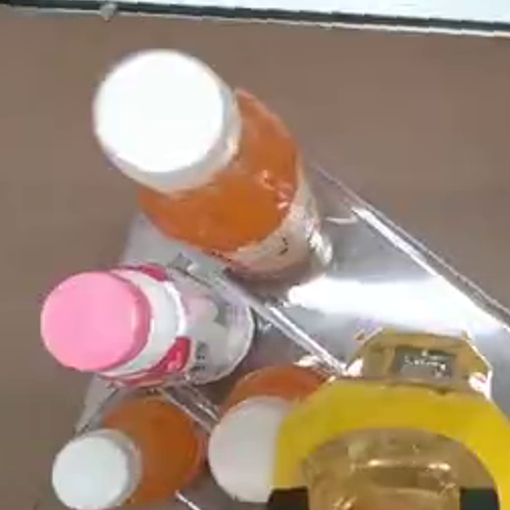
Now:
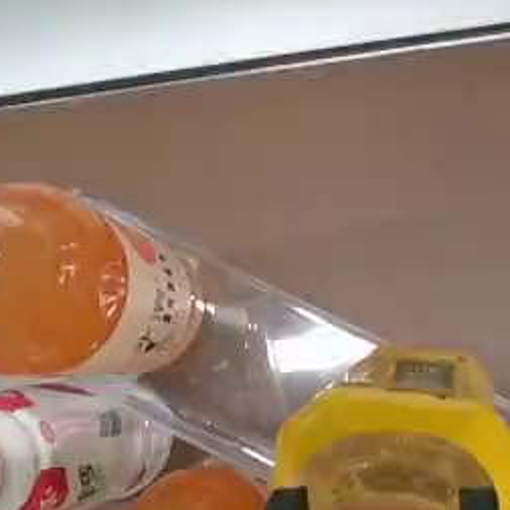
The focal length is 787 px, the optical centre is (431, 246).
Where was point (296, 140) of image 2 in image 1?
[396, 98]
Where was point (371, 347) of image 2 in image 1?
[457, 293]
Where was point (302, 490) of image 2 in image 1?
on the gripper
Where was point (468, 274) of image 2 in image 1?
out of view
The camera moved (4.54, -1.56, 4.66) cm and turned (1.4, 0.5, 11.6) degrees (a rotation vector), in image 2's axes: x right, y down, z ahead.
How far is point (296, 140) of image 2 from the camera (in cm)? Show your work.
In image 1: (396, 98)
Lens distortion: small
With the camera's turn undone = (396, 98) rotated by (-1.4, -0.5, -11.6) degrees = (362, 128)
Disparity in x = 362 - 296 = 66 px
Pixels from centre = 362 - 431 = -69 px
Depth = (focal length * move right - pixels from centre * move ahead) / disparity = (787 * 4.54 - (-69) * 4.66) / 66 = (3572.98 - (-321.54)) / 66 = 3894.52 / 66 = 59.0 cm
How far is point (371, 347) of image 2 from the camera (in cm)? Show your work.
In image 1: (457, 293)
Lens distortion: small
With the camera's turn undone = (457, 293) rotated by (-1.4, -0.5, -11.6) degrees = (461, 307)
Disparity in x = 461 - 371 = 90 px
Pixels from centre = 461 - 431 = 30 px
Depth = (focal length * move right - pixels from centre * move ahead) / disparity = (787 * 4.54 - 30 * 4.66) / 90 = (3572.98 - 139.8) / 90 = 3433.18 / 90 = 38.1 cm
